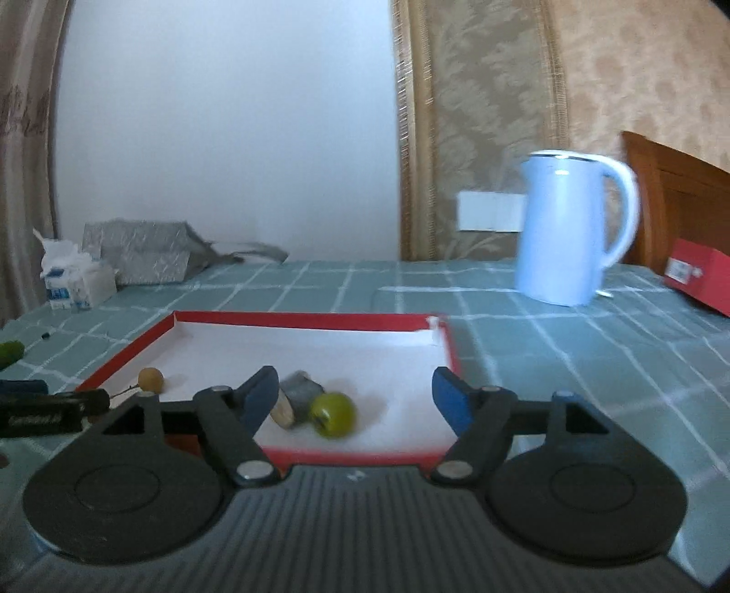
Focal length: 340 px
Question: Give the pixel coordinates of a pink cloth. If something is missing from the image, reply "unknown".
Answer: unknown

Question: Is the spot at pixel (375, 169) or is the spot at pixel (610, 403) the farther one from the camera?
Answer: the spot at pixel (375, 169)

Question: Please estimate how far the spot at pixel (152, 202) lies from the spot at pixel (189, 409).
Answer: about 1000 millimeters

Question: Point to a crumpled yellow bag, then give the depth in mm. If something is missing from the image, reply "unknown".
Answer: unknown

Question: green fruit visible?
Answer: yep

